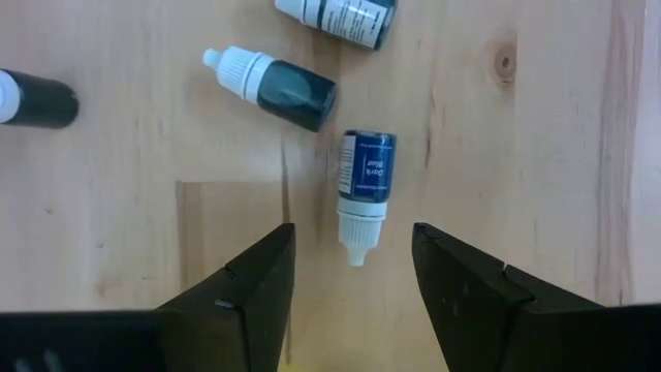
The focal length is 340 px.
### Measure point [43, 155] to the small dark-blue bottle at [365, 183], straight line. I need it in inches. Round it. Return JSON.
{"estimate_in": 5}

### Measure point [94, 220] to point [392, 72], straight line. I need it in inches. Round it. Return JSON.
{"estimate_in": 5}

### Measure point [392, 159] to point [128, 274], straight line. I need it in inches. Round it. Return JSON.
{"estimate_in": 5}

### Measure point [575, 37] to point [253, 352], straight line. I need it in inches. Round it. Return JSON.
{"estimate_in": 6}

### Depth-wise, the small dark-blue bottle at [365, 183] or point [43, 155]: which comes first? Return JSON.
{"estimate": "small dark-blue bottle at [365, 183]"}

